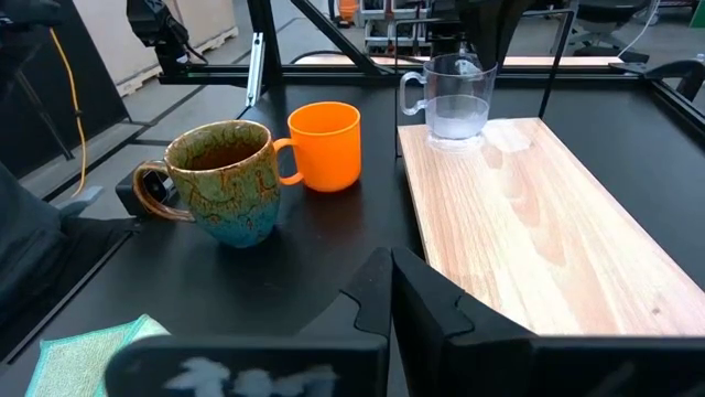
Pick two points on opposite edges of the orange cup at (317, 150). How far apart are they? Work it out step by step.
True span: about 11.1 cm
Edges: (317, 103), (317, 190)
Span in the image = 190 - 103 = 87 px
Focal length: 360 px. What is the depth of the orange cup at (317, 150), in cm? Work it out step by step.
Depth = focal length * true span / span in the image = 360 * 11.1 / 87 = 45.9 cm
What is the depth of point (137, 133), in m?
2.427
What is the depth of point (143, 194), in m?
0.362
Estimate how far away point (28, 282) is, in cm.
55.5
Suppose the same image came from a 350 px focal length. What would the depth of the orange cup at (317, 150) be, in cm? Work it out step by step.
Depth = focal length * true span / span in the image = 350 * 11.1 / 87 = 44.7 cm
